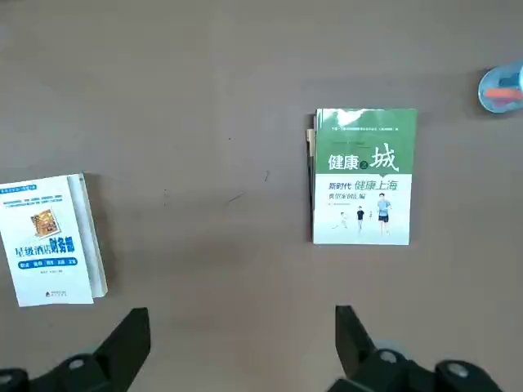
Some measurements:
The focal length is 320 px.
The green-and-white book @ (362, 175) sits 447 mm from the gripper's fingertips.
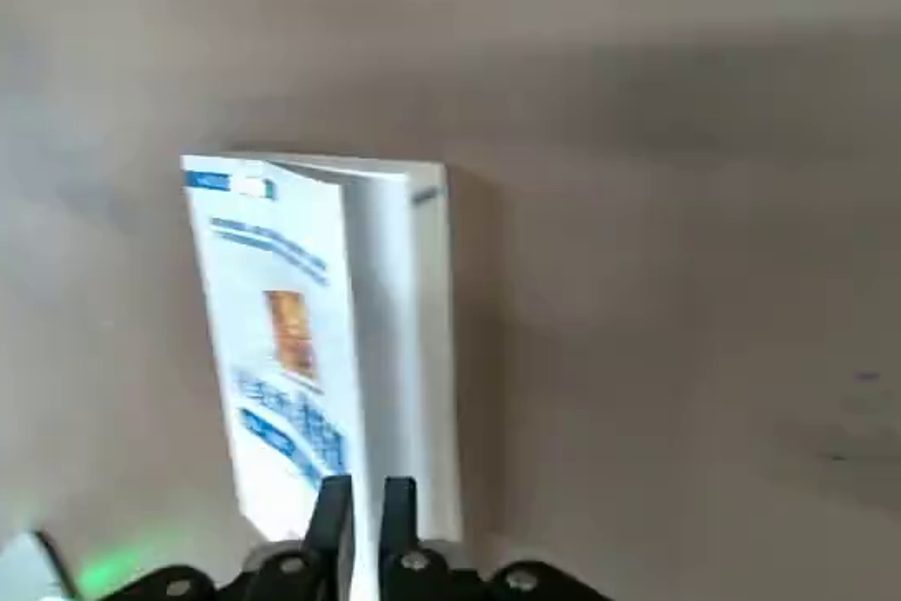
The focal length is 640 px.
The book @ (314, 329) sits 137 mm from the gripper's fingertips.
